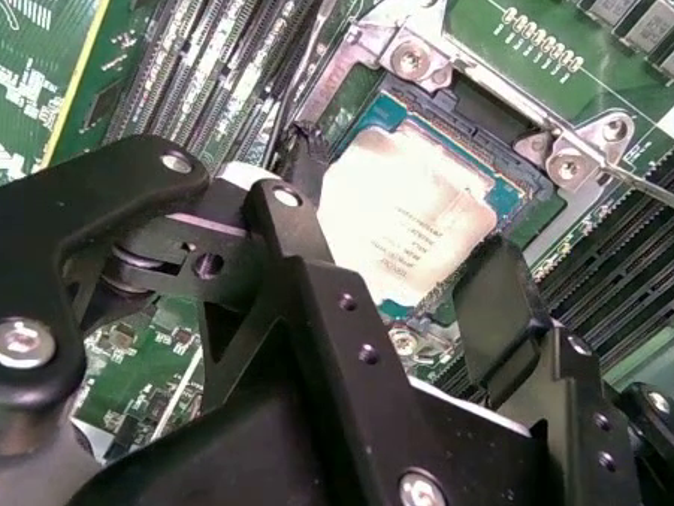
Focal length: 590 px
Between point <656, 178> and the cpu located at <405, 223>, the distance is six centimetres.
The distance from the camera to point <659, 63> is thirteen centimetres.
Of the two, the cpu located at <405, 223> and point <589, 496>, the farther is the cpu located at <405, 223>.
Point <142, 117> and point <251, 114> sit about three centimetres from each other.
The z-distance from the camera to point <447, 29> is thirteen centimetres.
The straight-line distance between point <589, 496> and point <453, 167> is nine centimetres.
In camera coordinates, point <142, 117> has a depth of fifteen centimetres.
